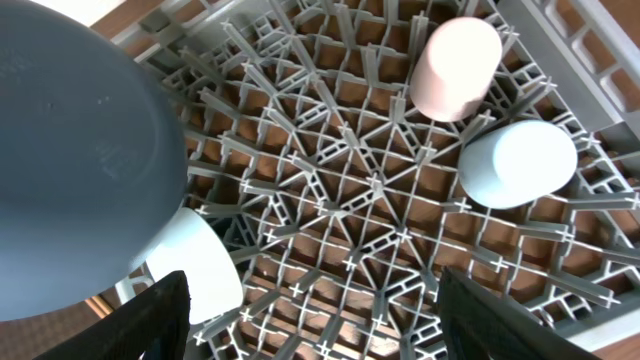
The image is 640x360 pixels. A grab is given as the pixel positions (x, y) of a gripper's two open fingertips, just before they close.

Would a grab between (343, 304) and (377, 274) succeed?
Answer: No

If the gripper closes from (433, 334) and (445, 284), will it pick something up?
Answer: No

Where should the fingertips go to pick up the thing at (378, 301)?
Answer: [[372, 328], [387, 295]]

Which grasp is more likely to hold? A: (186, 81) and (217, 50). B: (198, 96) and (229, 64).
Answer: A

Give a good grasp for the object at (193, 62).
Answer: [[193, 78], [210, 52]]

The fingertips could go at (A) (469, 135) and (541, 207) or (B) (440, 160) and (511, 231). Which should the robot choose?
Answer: A

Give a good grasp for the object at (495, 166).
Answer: [[485, 122], [530, 214]]

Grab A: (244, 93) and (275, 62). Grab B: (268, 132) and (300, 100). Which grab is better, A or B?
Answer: A

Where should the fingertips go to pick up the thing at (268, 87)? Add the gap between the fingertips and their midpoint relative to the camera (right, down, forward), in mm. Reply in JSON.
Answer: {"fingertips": [[240, 69], [277, 86]], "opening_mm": 49, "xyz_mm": [-63, -109, 353]}

